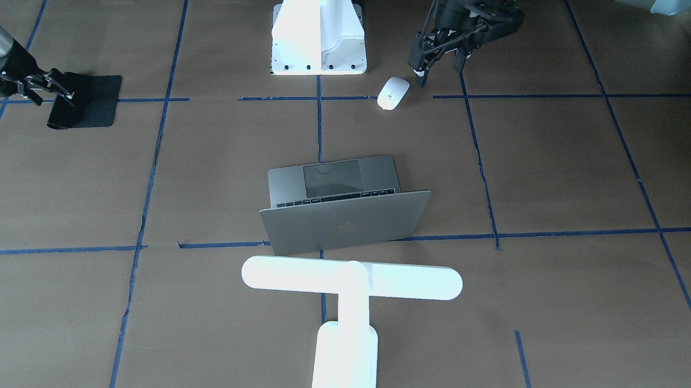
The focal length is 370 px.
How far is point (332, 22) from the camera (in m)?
0.974
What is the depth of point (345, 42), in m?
1.065
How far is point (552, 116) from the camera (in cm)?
101.1
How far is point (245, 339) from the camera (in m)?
0.748
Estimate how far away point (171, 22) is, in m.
1.079
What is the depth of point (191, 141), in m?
0.925
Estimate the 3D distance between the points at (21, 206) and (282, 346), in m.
0.673
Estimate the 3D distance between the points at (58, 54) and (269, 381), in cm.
102.8
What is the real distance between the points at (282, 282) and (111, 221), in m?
0.586
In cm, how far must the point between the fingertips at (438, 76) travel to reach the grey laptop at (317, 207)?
33.5
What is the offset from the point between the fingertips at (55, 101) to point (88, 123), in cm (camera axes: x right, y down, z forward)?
5.3, 4.5, 3.9
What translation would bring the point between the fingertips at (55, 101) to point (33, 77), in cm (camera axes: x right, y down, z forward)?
2.2, -2.9, -8.8
